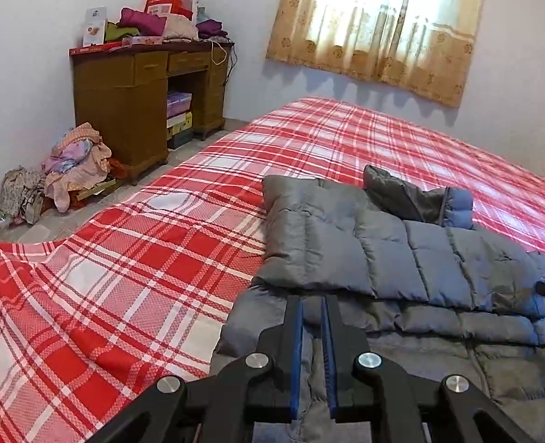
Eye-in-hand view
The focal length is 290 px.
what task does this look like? folding or handling a grey garment
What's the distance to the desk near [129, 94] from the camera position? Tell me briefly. It's 47.6 inches away.
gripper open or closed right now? open
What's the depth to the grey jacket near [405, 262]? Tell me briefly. The camera is 9.7 inches from the grey jacket near [405, 262].
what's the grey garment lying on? the red and white bed cover
